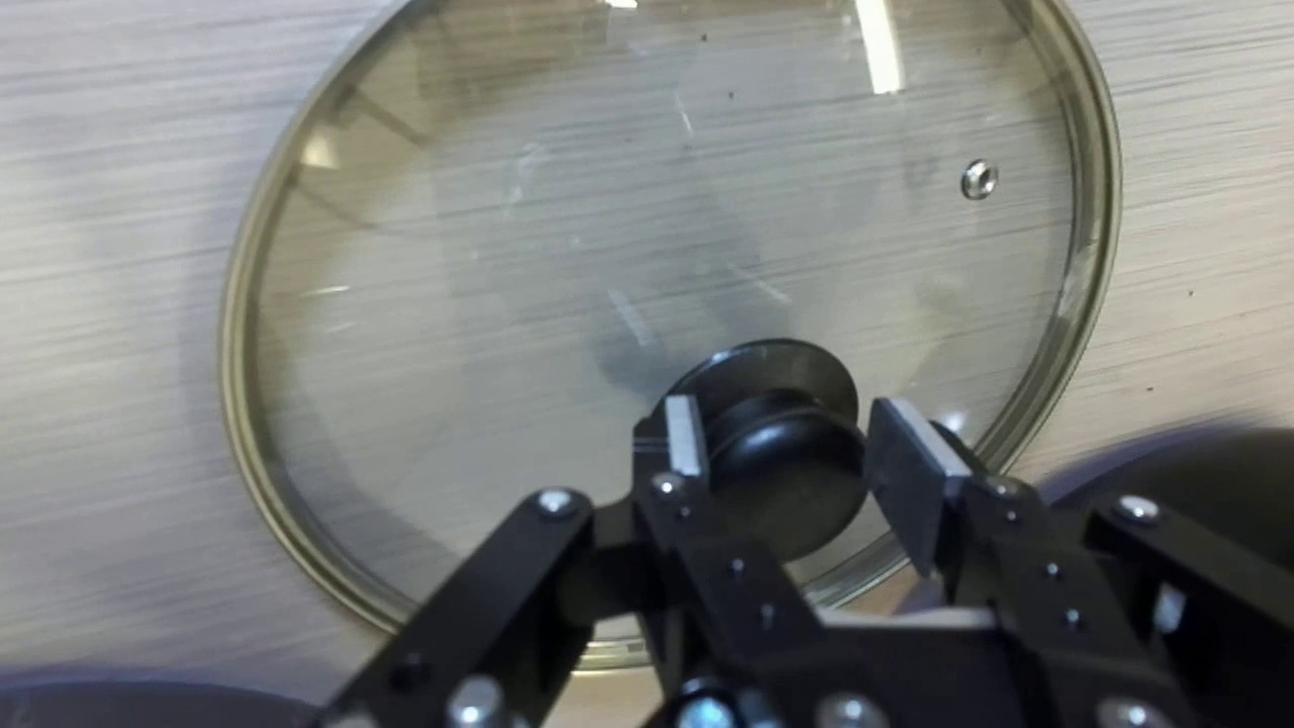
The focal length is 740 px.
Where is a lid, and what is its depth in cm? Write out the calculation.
Position in the image: (594, 188)
Edge pixels: (223, 363), (1113, 126)
Apparent size = sqrt((1113 - 223)**2 + (363 - 126)**2) = 921 px
Real size ~ 23.7 cm
Distance from the camera = focal length * real size / apparent size = 740 * 23.7 / 921 = 19.0 cm
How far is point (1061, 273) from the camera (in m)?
0.236
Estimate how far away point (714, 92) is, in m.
0.175
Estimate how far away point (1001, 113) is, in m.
0.199
